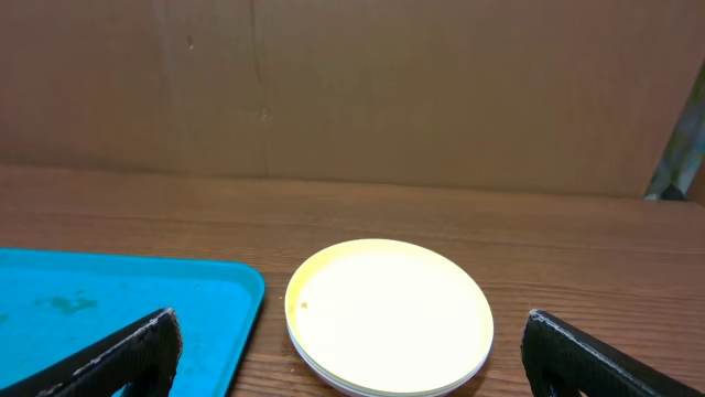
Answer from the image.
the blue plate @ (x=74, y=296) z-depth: 35 cm
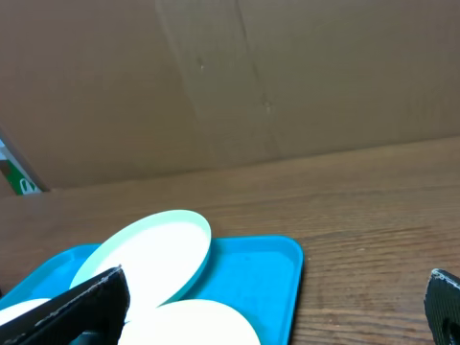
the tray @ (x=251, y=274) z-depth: 37 cm
